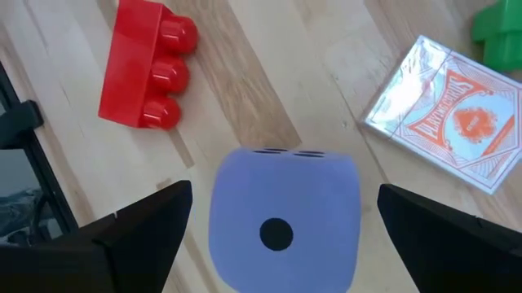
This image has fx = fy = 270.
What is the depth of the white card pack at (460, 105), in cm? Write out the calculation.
Physical size ≈ 6.6 cm
Opposite edges: (429, 161), (483, 66)
Size in the image = √((483 - 429)² + (161 - 66)²) = 109 px
Depth = focal length × physical size / size in the image = 270 × 6.6 / 109 = 16.3 cm
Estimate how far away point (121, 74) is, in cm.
20.2
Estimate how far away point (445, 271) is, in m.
0.07
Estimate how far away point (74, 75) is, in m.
0.25
